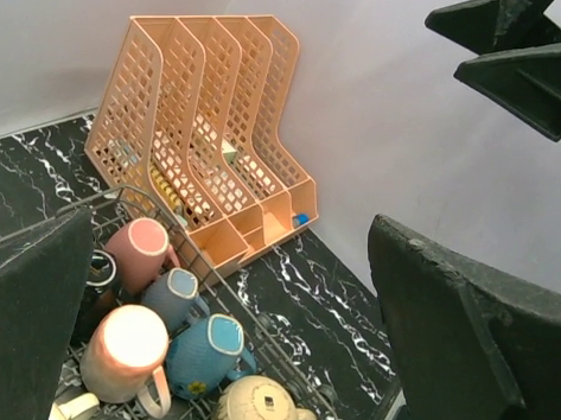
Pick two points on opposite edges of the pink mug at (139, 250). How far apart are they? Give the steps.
Physical size ≈ 8.2 cm
Endpoints: (127, 225), (154, 279)
Apparent size = √((154 - 127)² + (279 - 225)²) = 60 px
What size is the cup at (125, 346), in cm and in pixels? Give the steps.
Physical size ≈ 11.2 cm
Endpoints: (125, 305), (125, 401)
Apparent size = 401 - 305 = 96 px
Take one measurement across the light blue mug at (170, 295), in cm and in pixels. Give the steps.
Physical size ≈ 6.7 cm
Endpoints: (161, 275), (183, 321)
Apparent size = √((183 - 161)² + (321 - 275)²) = 51 px
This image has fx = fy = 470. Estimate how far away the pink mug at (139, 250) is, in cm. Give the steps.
Depth = focal length × physical size / apparent size = 470 × 8.2 / 60 = 64.2 cm
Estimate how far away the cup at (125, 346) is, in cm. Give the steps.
Depth = focal length × physical size / apparent size = 470 × 11.2 / 96 = 54.8 cm
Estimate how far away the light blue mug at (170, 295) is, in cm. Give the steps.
Depth = focal length × physical size / apparent size = 470 × 6.7 / 51 = 61.7 cm
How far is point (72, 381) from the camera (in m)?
0.55
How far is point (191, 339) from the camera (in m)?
0.57
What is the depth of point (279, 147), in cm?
92.2
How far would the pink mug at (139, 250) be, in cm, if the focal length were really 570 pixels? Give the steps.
Depth = focal length × physical size / apparent size = 570 × 8.2 / 60 = 77.9 cm
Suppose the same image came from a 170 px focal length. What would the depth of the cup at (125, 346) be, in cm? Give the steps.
Depth = focal length × physical size / apparent size = 170 × 11.2 / 96 = 19.8 cm
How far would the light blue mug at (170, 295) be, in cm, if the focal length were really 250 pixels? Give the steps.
Depth = focal length × physical size / apparent size = 250 × 6.7 / 51 = 32.8 cm
